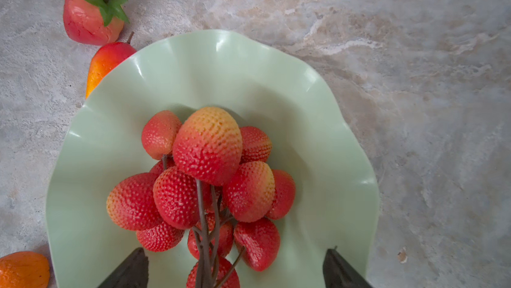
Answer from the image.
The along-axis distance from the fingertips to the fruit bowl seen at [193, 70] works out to 5 inches.
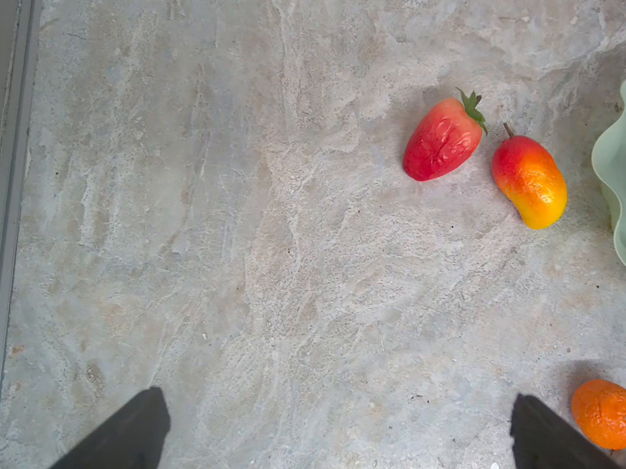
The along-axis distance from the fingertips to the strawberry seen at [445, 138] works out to 10 inches.
